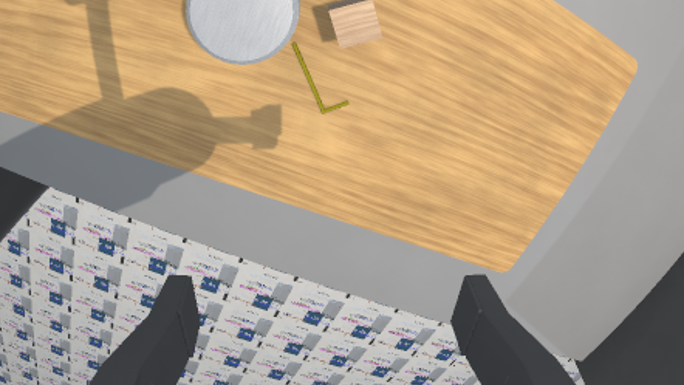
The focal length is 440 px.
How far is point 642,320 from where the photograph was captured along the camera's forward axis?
515 mm

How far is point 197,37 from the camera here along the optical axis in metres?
0.31

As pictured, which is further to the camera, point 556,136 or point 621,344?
point 621,344

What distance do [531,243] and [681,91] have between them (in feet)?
0.80

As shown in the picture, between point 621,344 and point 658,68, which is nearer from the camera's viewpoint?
point 658,68

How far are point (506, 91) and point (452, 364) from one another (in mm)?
1768

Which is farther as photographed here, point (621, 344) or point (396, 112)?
point (621, 344)

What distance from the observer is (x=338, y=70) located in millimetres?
363

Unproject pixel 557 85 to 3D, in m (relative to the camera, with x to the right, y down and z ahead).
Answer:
(0.201, -0.100, 0.374)

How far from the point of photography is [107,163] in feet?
1.30

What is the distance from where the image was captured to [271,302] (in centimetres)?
163.3

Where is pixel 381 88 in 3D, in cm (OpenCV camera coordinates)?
(3.4, -8.8, 37.3)

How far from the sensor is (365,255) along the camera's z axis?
1.522 ft

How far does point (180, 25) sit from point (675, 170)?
545 millimetres

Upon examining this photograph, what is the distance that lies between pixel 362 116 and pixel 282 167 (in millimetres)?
88

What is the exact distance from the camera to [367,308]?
1.67 meters

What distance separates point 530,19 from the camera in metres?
0.34
